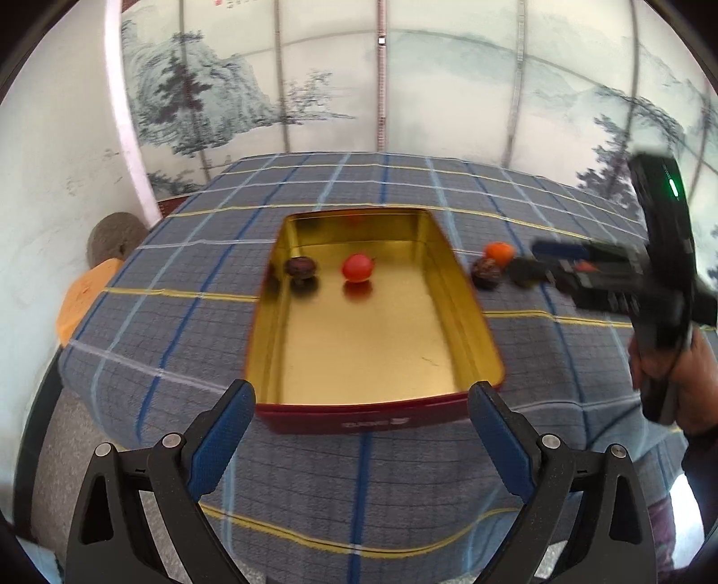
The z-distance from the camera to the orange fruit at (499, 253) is 28.8 cm.
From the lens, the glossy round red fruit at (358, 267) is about 26.8 cm away.
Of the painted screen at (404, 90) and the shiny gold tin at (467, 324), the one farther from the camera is the painted screen.
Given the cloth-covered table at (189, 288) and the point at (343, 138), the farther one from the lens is the point at (343, 138).
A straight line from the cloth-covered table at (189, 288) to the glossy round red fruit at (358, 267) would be 21.2 cm long.
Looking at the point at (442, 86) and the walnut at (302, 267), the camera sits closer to the walnut at (302, 267).
